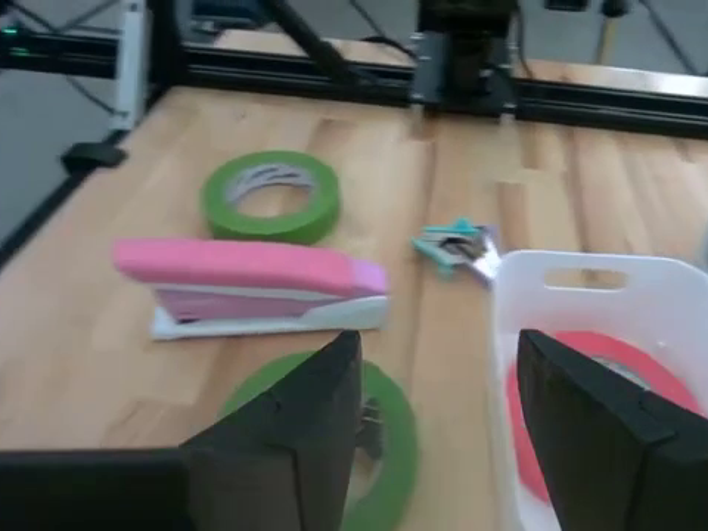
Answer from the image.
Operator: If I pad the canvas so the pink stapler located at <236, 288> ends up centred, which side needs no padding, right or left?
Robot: right
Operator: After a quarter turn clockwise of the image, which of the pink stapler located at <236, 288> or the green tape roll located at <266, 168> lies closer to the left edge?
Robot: the pink stapler
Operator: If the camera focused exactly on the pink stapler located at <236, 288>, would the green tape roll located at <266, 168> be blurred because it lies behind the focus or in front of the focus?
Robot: behind the focus
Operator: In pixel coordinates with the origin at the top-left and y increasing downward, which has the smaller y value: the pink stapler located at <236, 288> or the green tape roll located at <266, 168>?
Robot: the green tape roll
